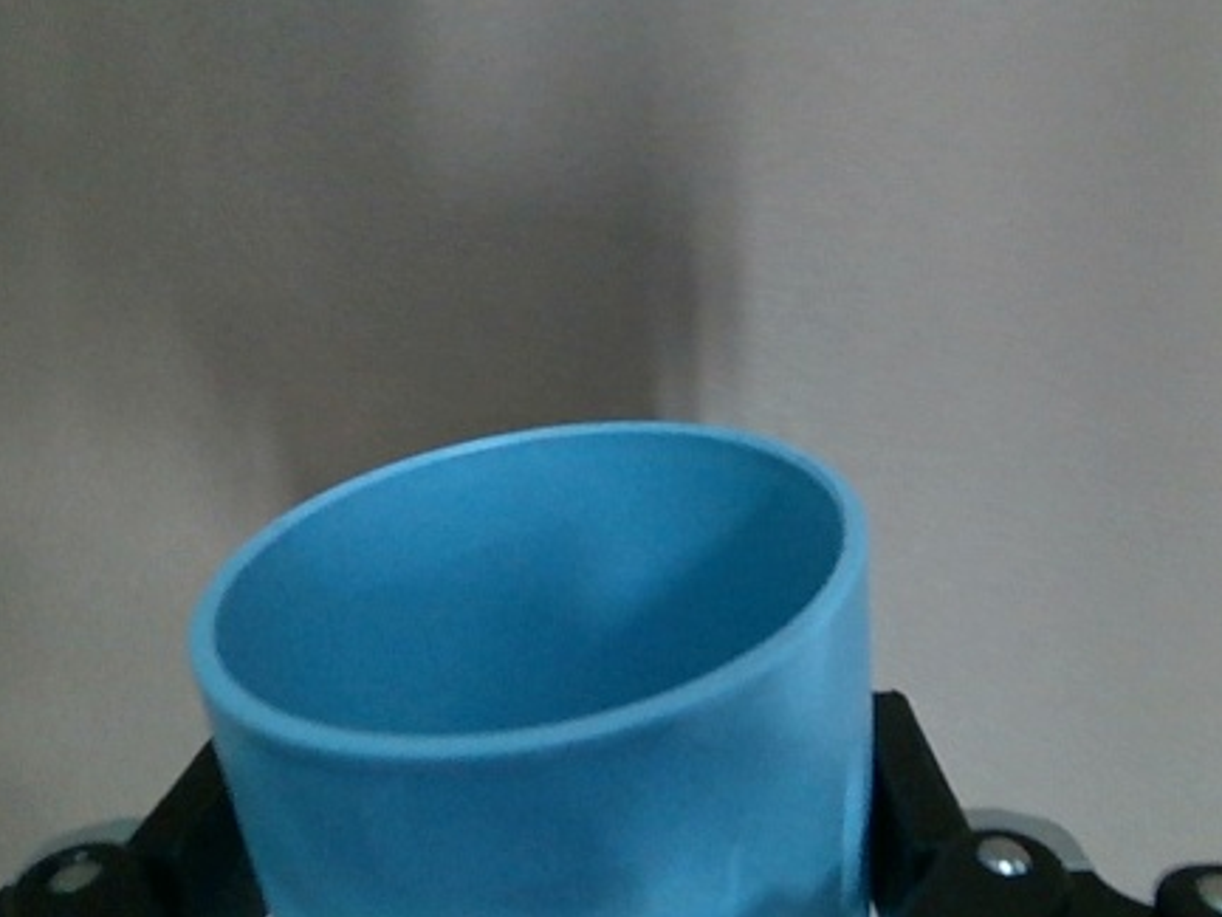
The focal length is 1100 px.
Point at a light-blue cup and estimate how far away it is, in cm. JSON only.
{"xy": [534, 684], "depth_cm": 16.2}
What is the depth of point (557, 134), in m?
0.200
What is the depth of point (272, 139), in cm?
19.3
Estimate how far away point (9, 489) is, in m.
0.196
